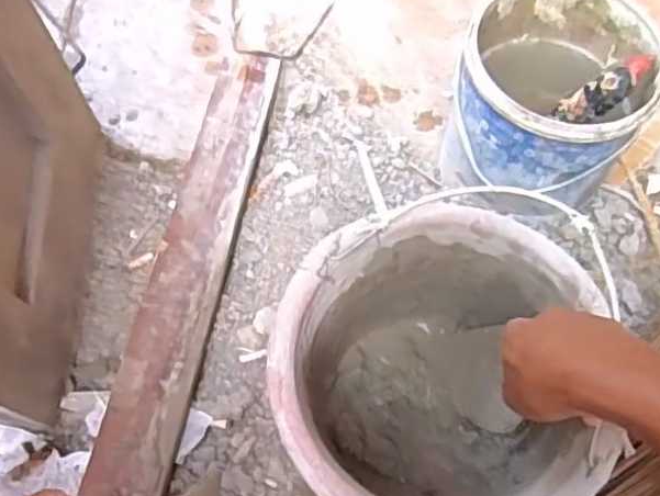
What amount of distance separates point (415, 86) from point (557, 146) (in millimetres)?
266

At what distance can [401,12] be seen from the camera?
0.910 meters

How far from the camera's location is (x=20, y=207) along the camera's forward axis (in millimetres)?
642

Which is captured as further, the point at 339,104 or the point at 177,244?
the point at 339,104

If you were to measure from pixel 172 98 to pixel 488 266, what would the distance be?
0.456 metres

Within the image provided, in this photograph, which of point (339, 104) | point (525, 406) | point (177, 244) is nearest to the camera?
point (525, 406)

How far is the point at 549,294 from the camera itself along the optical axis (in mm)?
574

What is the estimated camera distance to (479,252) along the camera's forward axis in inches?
23.14

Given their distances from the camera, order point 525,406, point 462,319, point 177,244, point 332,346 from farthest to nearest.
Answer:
point 177,244, point 462,319, point 332,346, point 525,406

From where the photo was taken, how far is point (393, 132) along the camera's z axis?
2.760ft

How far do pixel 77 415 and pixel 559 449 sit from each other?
1.437 feet

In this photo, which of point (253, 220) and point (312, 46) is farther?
point (312, 46)

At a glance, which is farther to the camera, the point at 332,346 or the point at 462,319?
the point at 462,319

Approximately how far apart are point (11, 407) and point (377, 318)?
311 millimetres

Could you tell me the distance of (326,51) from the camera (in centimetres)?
88.7

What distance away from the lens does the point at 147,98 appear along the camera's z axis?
86.9 centimetres

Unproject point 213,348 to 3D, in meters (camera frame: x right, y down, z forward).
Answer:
(-0.112, 0.097, 0.704)

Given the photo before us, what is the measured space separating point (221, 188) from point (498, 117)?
29.2 centimetres

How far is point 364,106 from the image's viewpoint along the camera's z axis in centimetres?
85.8

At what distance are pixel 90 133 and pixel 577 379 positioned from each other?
593 millimetres

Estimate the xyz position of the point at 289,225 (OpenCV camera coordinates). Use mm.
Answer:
(-42, -23, 767)

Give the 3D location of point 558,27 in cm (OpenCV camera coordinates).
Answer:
(22.7, -21.8, 73.8)

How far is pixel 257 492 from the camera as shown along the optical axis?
0.614 m
